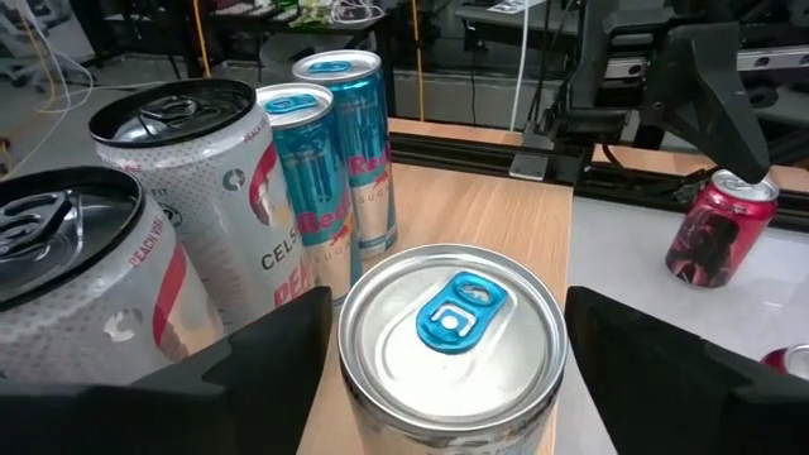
Switching this landscape shot to portrait by rotating it 90 degrees to the left, is the blue can at pixel (344, 70) below or above the red Coca-Cola can at pixel (788, 359)?
A: below B: above
A
If this image were rotated a full 360 degrees, on which side of the blue can at pixel (344, 70) would the red Coca-Cola can at pixel (788, 359) be, right or left?
A: left B: right
B
